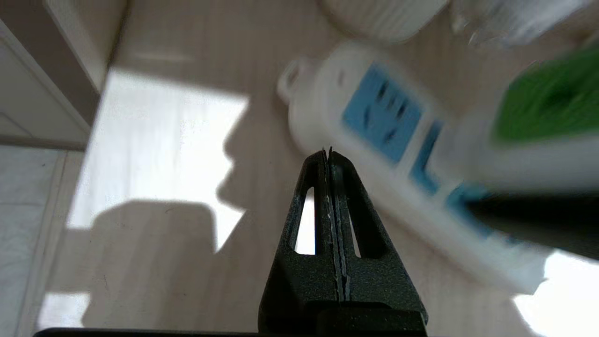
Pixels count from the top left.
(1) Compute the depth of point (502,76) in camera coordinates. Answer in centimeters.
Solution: 25.0
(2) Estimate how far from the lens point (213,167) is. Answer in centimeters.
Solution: 15.9
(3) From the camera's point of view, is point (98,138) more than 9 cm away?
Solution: yes
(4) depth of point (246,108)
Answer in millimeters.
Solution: 174
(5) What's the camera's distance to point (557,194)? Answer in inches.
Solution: 4.0
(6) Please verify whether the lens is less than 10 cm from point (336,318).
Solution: yes
